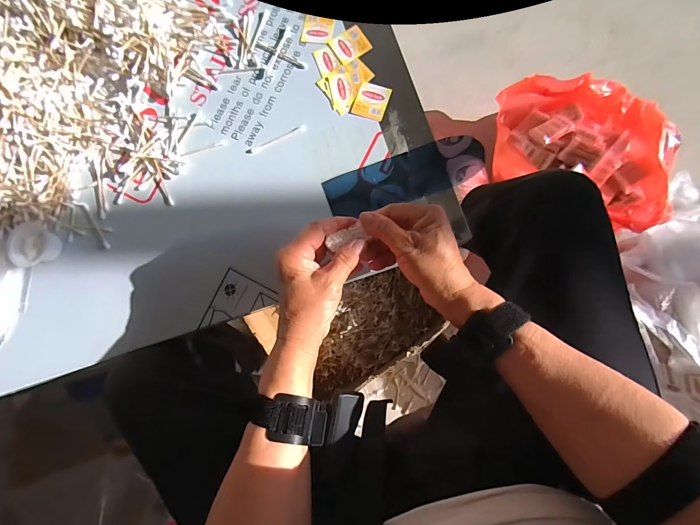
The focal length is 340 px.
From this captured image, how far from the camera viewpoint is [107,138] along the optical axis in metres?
0.446

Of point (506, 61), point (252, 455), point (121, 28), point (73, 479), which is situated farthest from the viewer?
point (506, 61)

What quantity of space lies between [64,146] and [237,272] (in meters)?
0.282

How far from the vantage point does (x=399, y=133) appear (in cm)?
41.8

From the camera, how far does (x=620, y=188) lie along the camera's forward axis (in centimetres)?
72.9

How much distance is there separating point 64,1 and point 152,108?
142mm

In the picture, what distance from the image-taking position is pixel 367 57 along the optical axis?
0.434 metres

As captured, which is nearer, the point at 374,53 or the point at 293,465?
the point at 293,465

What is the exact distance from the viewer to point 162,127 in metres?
0.444

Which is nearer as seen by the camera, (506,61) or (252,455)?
(252,455)

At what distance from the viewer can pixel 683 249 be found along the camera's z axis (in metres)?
0.618

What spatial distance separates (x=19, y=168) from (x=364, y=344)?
627mm

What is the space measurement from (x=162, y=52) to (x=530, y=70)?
2.926ft

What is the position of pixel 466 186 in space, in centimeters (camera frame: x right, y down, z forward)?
(26.6, -17.2, 77.6)

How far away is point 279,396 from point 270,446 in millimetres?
36

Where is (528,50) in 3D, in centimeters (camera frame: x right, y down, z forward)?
(47.1, -55.8, 89.9)

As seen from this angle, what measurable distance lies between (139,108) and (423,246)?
1.375 ft

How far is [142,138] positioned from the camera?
0.438 metres

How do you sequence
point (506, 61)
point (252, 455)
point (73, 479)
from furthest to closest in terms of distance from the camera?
point (506, 61), point (73, 479), point (252, 455)

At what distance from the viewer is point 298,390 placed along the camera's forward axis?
285 millimetres

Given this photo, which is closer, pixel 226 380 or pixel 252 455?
pixel 252 455

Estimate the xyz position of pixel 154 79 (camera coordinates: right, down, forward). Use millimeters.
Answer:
(-254, -237, 444)

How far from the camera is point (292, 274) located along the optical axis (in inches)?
11.89
